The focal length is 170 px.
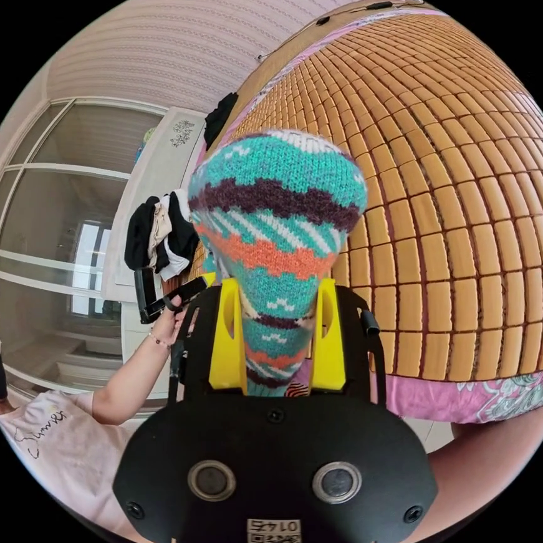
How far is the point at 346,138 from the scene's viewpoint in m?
0.188

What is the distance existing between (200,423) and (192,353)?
0.033m

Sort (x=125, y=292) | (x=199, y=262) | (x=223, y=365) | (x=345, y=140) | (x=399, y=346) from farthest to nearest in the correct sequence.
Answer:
(x=125, y=292) > (x=199, y=262) > (x=345, y=140) > (x=399, y=346) > (x=223, y=365)

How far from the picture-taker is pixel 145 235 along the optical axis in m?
0.582

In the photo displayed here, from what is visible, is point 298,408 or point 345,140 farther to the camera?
point 345,140

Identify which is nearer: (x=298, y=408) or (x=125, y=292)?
(x=298, y=408)

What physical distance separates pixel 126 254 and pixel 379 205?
923 mm

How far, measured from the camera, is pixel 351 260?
0.561 feet

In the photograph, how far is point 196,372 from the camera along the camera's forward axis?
2.36 inches

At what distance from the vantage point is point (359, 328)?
75 mm

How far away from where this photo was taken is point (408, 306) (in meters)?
0.119

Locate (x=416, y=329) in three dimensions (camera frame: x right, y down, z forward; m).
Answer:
(0.120, 0.047, 0.109)

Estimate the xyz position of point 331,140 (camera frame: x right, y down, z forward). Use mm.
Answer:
(88, -198, 212)

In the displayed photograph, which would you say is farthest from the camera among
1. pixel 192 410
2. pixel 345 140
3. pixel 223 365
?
pixel 345 140

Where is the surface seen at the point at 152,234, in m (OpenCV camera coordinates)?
(-0.480, -0.151, 0.605)

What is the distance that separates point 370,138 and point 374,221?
0.381 ft

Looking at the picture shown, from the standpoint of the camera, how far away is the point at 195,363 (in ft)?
0.208

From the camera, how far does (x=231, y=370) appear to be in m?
0.062

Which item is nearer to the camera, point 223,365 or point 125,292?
point 223,365

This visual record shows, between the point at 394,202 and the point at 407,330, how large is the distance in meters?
0.119

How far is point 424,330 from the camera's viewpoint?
10.4cm

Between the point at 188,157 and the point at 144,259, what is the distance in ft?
3.692

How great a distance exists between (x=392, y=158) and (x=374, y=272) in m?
0.128
